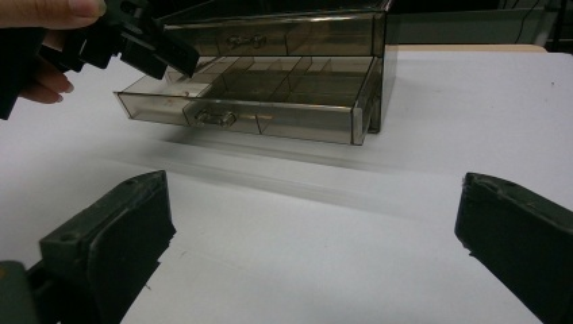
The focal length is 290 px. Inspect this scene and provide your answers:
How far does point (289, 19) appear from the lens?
9.19 inches

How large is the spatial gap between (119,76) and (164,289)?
0.452 metres

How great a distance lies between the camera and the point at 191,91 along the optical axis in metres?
0.318

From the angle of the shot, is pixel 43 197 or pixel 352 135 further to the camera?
pixel 43 197

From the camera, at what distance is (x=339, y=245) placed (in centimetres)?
17.9

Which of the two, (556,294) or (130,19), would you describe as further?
(130,19)

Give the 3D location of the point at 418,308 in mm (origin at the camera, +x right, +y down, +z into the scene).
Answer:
(65, 72, 144)

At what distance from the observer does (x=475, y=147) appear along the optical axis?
0.232 metres

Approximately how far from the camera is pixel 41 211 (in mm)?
244

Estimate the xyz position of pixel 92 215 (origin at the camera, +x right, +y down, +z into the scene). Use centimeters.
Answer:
(-4.1, 1.1, 6.2)

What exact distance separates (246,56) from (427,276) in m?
0.224

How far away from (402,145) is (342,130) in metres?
0.078

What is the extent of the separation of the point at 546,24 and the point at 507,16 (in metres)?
0.160

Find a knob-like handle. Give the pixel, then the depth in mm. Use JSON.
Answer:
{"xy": [215, 118], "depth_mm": 234}

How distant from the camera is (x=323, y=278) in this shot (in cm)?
16.3

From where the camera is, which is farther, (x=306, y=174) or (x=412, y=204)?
(x=306, y=174)

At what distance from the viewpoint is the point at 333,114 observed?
0.635 feet

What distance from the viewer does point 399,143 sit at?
0.250 meters
